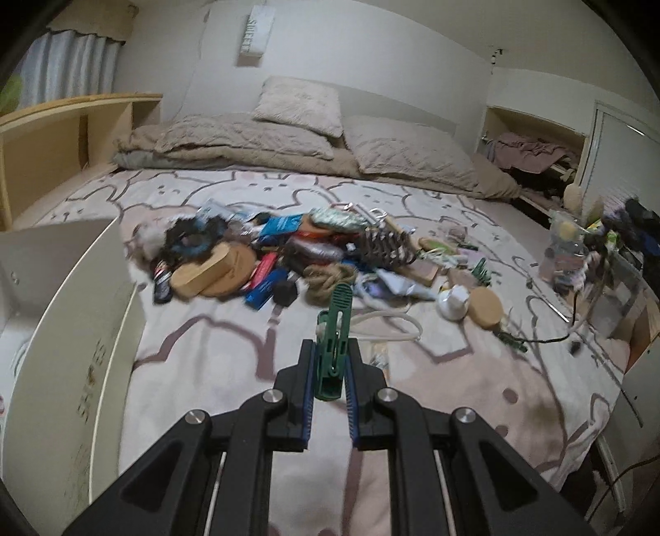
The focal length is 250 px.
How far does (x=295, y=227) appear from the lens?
0.421m

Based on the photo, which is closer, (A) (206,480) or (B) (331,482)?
(A) (206,480)

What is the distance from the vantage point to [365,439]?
63 millimetres

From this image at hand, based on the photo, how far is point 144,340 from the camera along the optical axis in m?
0.210

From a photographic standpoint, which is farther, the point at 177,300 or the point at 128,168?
the point at 128,168

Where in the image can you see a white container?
[74, 330]

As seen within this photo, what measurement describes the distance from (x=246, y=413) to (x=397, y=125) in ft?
4.273

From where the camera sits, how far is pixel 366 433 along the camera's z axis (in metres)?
0.063

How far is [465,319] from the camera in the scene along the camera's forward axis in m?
0.338

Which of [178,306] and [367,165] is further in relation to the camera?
[367,165]

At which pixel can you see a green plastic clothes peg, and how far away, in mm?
(334, 330), 108 mm

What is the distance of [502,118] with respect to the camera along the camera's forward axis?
1171 millimetres

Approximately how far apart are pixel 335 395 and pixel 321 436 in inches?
4.22

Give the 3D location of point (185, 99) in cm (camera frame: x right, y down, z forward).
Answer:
(-70.4, -91.4, 86.8)

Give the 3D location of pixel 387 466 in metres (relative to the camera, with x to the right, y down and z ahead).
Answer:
(0.048, 0.147, 0.160)

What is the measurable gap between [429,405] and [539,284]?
0.539 m

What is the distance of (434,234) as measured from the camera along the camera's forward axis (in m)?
0.592

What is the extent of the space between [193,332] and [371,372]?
0.218 meters

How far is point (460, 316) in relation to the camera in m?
0.332
